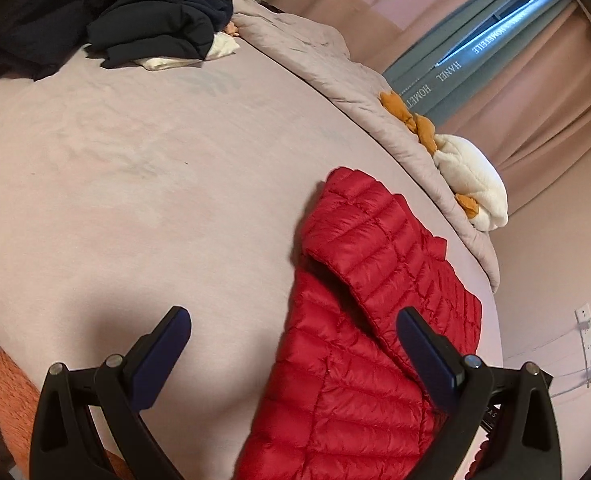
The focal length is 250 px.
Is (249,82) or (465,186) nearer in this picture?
(249,82)

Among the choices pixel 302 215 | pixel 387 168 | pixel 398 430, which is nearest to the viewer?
pixel 398 430

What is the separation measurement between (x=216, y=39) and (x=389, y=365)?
2.125 ft

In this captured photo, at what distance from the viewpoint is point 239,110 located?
0.359 meters

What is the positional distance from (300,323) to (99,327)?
0.555 feet

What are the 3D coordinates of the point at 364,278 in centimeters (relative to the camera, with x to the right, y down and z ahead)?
(6.7, 3.7, 23.1)

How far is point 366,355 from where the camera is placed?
231 millimetres

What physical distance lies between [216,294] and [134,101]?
0.281 meters

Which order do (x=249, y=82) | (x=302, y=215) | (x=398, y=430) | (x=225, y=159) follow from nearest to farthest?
1. (x=398, y=430)
2. (x=225, y=159)
3. (x=302, y=215)
4. (x=249, y=82)

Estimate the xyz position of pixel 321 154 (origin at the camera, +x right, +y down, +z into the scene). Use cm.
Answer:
(4.7, -15.7, 43.0)

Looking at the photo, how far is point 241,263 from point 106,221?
134 mm

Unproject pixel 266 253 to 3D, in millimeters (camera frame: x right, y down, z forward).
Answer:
(-30, 13, 251)

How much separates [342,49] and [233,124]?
1.145 meters

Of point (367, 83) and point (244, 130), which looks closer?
point (244, 130)

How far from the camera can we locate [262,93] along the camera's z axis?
1.423 feet

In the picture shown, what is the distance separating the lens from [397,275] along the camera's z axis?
0.859 feet

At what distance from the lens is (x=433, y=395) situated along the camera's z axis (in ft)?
0.220

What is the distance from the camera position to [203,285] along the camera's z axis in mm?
196

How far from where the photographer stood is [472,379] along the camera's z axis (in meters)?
0.054

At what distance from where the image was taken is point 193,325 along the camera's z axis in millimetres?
175

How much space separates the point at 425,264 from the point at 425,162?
1.789 feet

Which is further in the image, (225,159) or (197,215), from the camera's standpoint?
(225,159)

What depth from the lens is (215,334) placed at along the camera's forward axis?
18.1 centimetres
